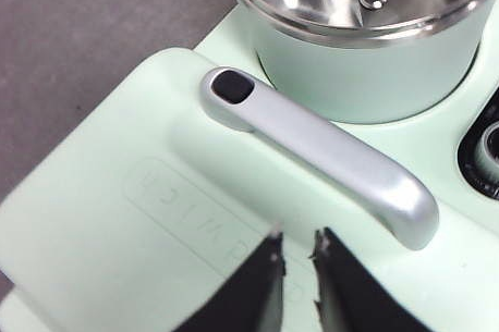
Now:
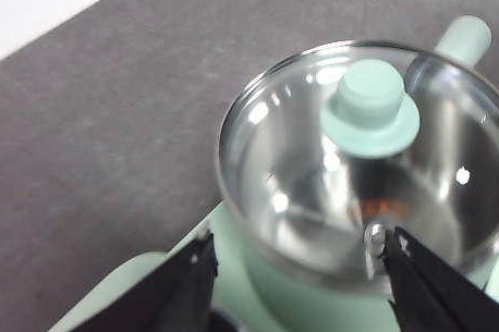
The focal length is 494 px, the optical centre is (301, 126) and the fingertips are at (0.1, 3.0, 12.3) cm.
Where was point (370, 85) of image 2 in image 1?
out of view
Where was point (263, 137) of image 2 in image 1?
out of view
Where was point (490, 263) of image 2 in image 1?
[469, 25]
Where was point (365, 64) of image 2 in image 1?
out of view
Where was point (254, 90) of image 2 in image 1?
out of view
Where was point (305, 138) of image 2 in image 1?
out of view
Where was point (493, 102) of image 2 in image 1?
out of view
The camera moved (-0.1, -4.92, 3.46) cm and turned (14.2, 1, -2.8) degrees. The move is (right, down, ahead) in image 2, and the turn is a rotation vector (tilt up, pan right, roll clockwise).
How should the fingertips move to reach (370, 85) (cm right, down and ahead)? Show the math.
Same point in image 1: out of view, so can't triangulate
Depth ~ 22.7 cm
Right of the camera = (x - centre x) * depth / focal length = (370 - 301) * 22.7 / 494 = 3.2 cm
Down from the camera = (y - centre y) * depth / focal length = (85 - 126) * 22.7 / 494 = -1.9 cm
Offset = (right, down, depth) - fingertips = (3.2, -1.9, 22.7) - (0.1, 3.0, 12.3) = (3.1, -4.9, 10.4) cm
Would closing now pinch that exact spot? no
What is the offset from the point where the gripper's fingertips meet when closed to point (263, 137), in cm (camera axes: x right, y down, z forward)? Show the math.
Same point in image 1: out of view, so can't triangulate
Depth ~ 28.1 cm
Right of the camera = (x - centre x) * depth / focal length = (263 - 301) * 28.1 / 494 = -2.2 cm
Down from the camera = (y - centre y) * depth / focal length = (137 - 126) * 28.1 / 494 = 0.6 cm
Offset = (right, down, depth) - fingertips = (-2.2, 0.6, 28.1) - (0.1, 3.0, 12.3) = (-2.3, -2.4, 15.8) cm
Would closing now pinch that exact spot? no
